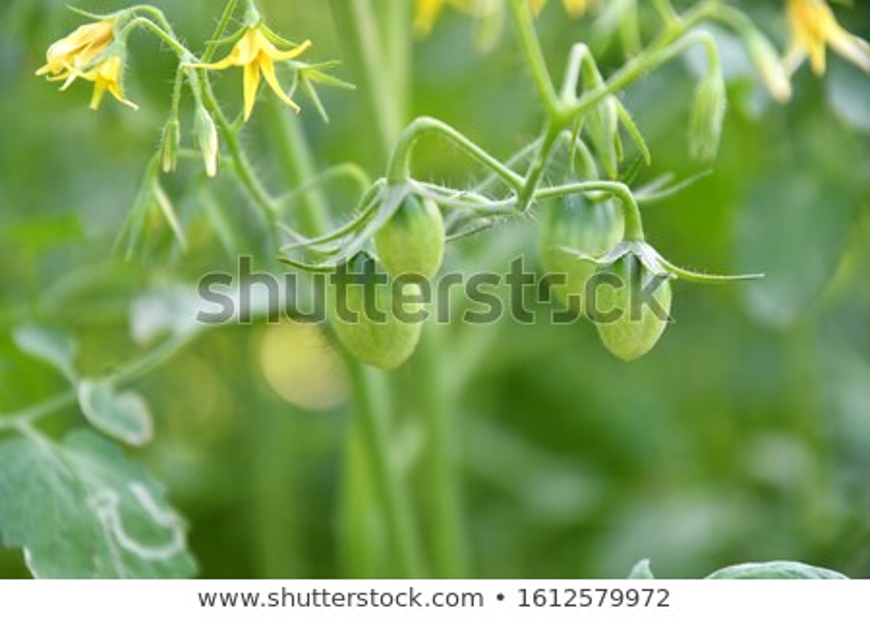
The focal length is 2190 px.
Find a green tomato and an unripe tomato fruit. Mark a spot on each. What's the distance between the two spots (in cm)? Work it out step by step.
Green tomato: at (579, 238), depth ≈ 48.8 cm
Unripe tomato fruit: at (366, 327), depth ≈ 48.2 cm
Offset in the image plane ≈ 5.1 cm
Depth offset = 48.8 − 48.2 = 0.6 cm
Straight-line distance = √(offset in the image plane² + depth offset²) = √(5.1² + 0.6²) = 5.1 cm
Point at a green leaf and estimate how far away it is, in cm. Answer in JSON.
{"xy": [791, 242], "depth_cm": 63.9}
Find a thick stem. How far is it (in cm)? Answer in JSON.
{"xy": [385, 468], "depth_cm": 57.9}
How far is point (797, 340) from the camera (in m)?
0.749
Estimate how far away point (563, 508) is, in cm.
79.9
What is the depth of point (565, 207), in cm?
49.0
